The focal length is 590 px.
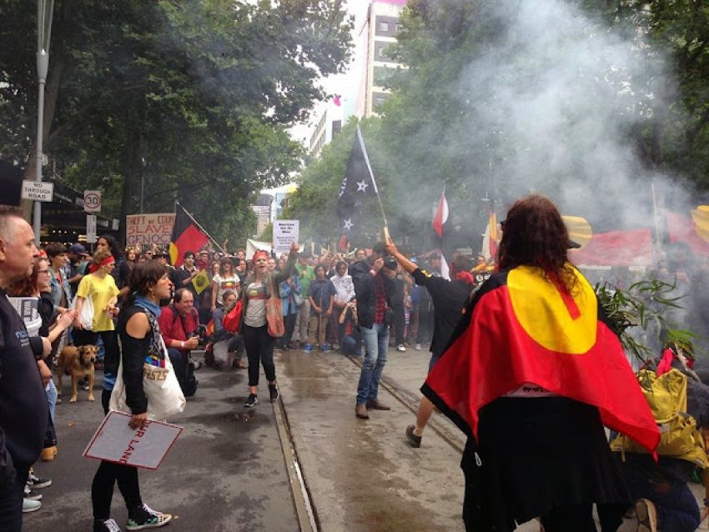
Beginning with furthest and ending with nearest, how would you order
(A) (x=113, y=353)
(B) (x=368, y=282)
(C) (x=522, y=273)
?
1. (B) (x=368, y=282)
2. (A) (x=113, y=353)
3. (C) (x=522, y=273)

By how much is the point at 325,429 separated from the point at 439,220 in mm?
3587

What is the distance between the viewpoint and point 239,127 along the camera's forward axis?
590 inches

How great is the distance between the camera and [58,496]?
4125 mm

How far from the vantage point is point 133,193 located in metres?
22.1

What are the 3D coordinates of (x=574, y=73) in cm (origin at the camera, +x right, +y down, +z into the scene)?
(419, -366, 1129)

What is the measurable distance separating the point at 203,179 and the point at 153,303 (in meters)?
20.3

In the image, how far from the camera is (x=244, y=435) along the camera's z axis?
5695 millimetres

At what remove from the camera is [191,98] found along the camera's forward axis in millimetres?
13047

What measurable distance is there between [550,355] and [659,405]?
4.80ft

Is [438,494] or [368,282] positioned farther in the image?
[368,282]

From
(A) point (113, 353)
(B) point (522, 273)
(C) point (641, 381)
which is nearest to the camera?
(B) point (522, 273)

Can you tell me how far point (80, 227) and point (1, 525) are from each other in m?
21.3

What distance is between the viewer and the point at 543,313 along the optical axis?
2170 millimetres

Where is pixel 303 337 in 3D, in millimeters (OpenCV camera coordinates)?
(-1027, 1428, 11859)

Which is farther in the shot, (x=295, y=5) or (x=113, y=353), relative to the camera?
(x=295, y=5)

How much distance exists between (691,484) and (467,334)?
385 centimetres

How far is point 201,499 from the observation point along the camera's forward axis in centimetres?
415

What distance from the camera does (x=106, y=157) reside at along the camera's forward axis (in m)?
21.3

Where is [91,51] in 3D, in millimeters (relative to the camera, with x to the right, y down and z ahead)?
(-5654, -4614, 12727)

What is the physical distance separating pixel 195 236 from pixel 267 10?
578cm

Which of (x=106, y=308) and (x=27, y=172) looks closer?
(x=106, y=308)

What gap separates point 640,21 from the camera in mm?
11422
